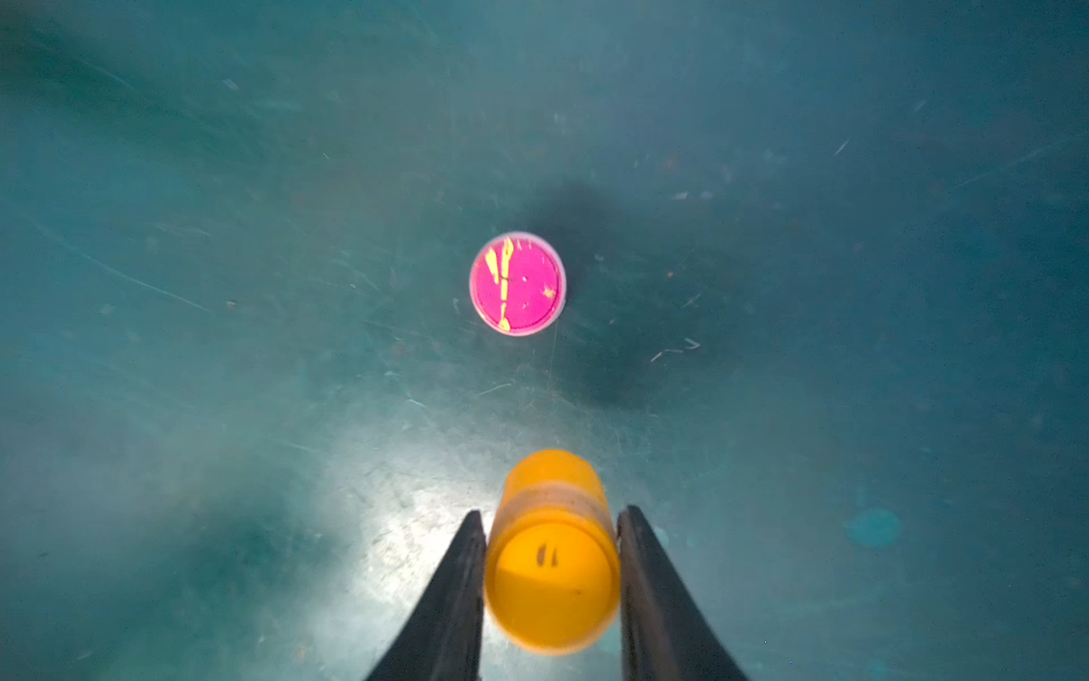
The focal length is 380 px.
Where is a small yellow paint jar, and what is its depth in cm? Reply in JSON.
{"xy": [553, 559], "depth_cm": 8.2}
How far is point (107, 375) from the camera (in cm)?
18.2
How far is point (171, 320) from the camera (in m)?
0.180
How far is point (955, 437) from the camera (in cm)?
15.4
